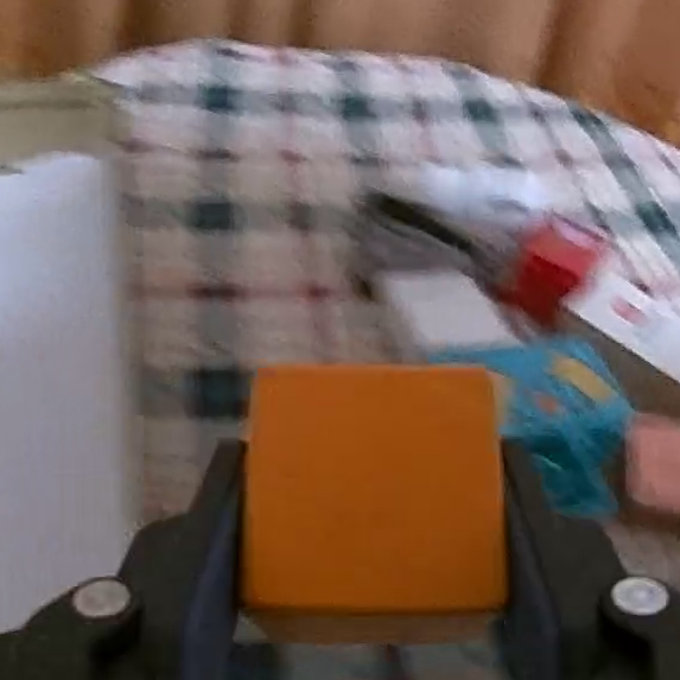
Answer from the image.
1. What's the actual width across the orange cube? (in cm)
The orange cube has a width of 3.7 cm.
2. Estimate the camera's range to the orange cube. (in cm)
The distance between the lens and the orange cube is 10.2 cm.
